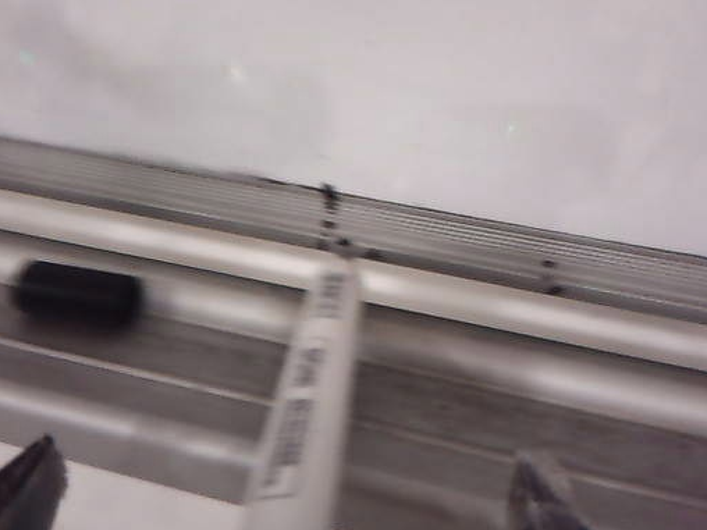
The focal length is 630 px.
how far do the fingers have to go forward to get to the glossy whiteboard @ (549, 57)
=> Approx. 9.0 cm.
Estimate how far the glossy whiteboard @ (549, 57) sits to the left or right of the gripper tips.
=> Right by 5.8 cm.
